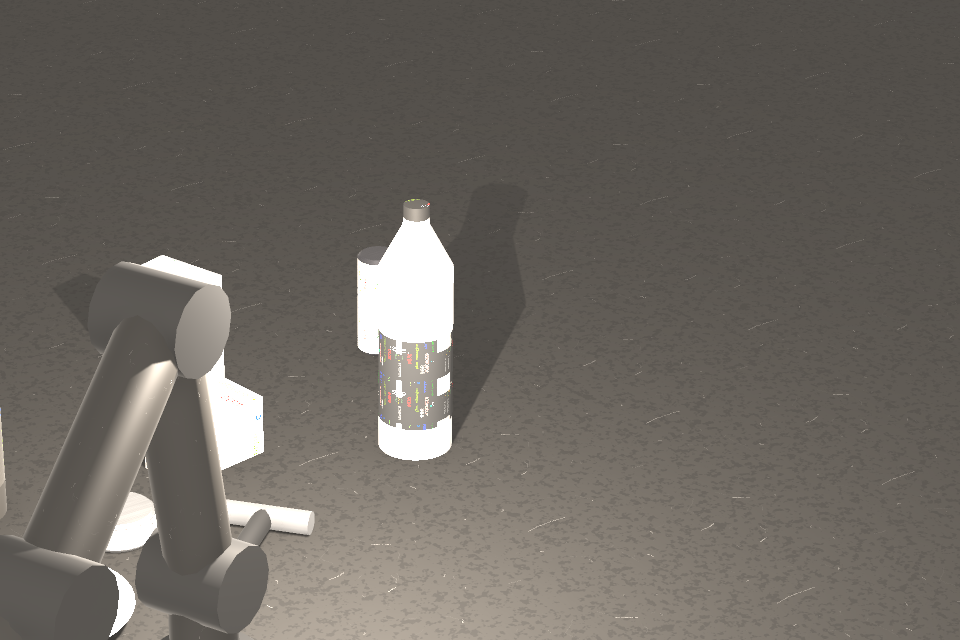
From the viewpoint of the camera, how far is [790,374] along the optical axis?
134.42 inches

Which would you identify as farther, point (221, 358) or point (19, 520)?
point (221, 358)

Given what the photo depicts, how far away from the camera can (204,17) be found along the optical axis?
4618 mm

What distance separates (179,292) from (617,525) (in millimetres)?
770

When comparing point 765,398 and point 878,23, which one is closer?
point 765,398

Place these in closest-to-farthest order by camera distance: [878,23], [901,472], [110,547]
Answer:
[110,547] → [901,472] → [878,23]

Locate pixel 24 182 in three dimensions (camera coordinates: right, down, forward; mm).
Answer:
(-667, -201, 3945)

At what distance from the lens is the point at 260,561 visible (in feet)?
8.838

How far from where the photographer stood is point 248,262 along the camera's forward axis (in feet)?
12.139

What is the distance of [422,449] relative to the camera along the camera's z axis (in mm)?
3188

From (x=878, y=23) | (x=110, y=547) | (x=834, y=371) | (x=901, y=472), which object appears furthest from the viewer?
(x=878, y=23)

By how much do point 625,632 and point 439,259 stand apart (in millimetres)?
514

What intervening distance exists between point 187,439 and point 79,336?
3.133 ft

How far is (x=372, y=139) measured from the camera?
4119 millimetres

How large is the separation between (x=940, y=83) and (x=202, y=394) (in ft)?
7.006

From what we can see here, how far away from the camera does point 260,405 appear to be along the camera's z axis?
3.175 m

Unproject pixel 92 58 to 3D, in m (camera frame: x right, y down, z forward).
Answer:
(-0.636, -0.429, 4.425)

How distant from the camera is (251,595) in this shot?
106.04 inches

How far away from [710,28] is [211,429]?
220.8cm

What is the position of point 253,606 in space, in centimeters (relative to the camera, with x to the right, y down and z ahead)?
(-22.7, 28.7, 270.2)

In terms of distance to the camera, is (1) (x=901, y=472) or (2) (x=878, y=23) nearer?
(1) (x=901, y=472)

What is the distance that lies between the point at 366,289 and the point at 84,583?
3.898ft

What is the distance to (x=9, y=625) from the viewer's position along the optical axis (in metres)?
2.257
